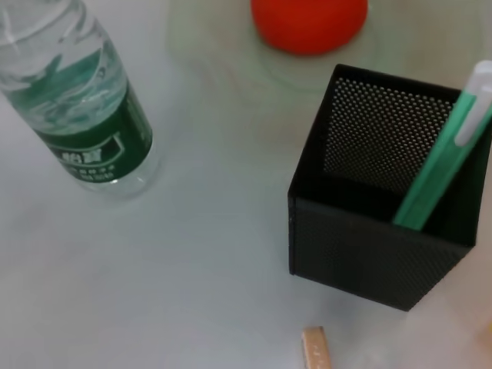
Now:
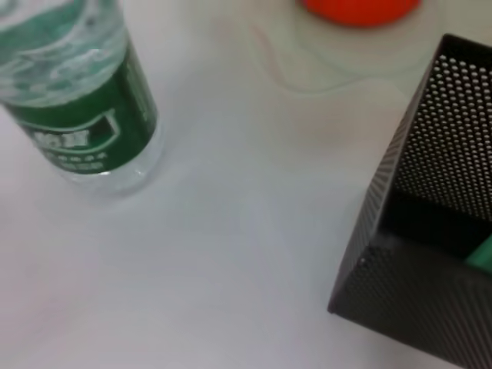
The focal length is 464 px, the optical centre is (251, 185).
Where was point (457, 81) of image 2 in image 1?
[355, 94]
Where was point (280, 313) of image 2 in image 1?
[255, 279]
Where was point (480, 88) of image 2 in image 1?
[370, 97]
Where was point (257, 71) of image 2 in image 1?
[231, 96]
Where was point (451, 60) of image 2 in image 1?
[347, 80]
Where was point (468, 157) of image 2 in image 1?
[380, 148]
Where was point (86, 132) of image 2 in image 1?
[99, 150]
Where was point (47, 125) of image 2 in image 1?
[70, 147]
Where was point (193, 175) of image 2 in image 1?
[183, 180]
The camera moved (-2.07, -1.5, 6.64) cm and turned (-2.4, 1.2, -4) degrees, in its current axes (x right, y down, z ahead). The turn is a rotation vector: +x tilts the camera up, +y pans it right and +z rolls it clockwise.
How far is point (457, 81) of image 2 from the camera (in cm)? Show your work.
In image 1: (355, 94)
Lens distortion: small
With the camera's turn undone = (355, 94) rotated by (2.4, -1.2, 4) degrees = (353, 81)
Parallax in x = 353 - 457 = -104 px
Pixels from centre = 353 - 251 = 102 px
Depth = (focal length × move right - pixels from centre × move ahead) / parallax = (464 × (-2.07) - 102 × 6.64) / (-104) = (-960.48 - 677.28) / (-104) = -1637.76 / (-104) = 15.7 cm
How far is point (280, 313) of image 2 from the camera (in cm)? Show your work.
In image 1: (255, 279)
Lens distortion: small
With the camera's turn undone = (255, 279) rotated by (2.4, -1.2, 4) degrees = (239, 259)
Parallax in y = 259 - 313 = -54 px
Pixels from centre = 259 - 185 = 74 px
Depth = (focal length × move down - pixels from centre × move ahead) / parallax = (464 × (-1.5) - 74 × 6.64) / (-54) = (-696 - 491.36) / (-54) = -1187.36 / (-54) = 22.0 cm
